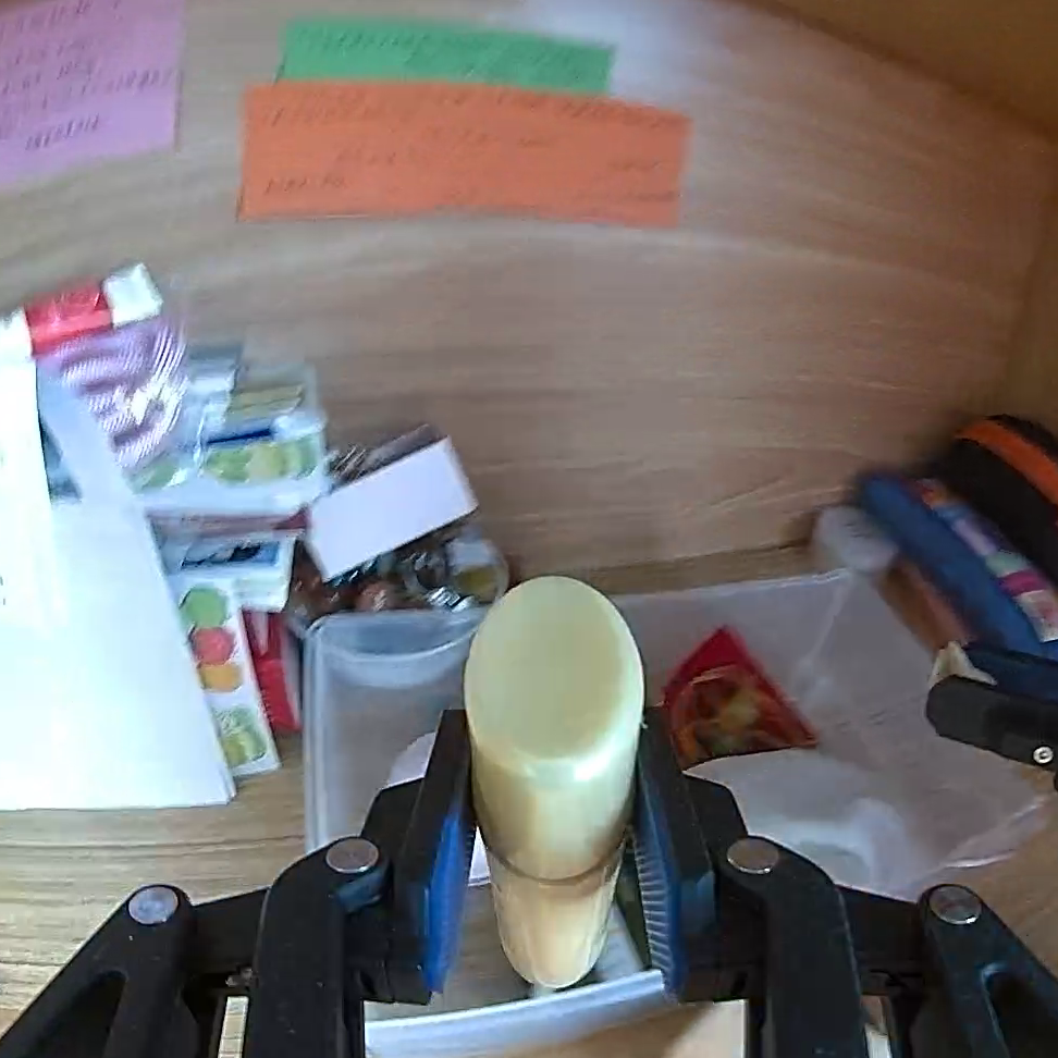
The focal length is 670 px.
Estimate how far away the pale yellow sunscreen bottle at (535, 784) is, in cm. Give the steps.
True size ≈ 2.2 cm
Endpoints: (474, 790), (632, 775)
Size in the image = √((632 − 474)² + (790 − 775)²) = 159 px
Distance from the camera = focal length × true size / size in the image = 670 × 2.2 / 159 = 9.3 cm
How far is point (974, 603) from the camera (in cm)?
36.0
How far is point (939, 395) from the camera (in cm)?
43.5
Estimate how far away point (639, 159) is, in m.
0.281
